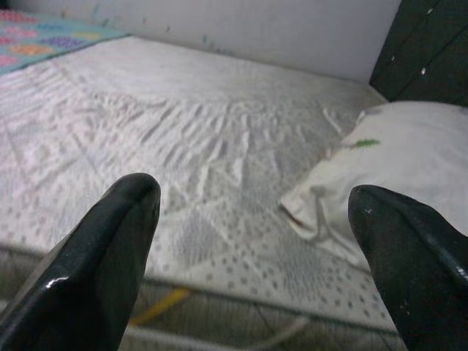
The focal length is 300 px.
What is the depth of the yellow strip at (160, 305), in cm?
35.2
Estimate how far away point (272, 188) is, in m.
0.544
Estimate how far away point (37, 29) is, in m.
1.176
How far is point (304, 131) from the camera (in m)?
0.806
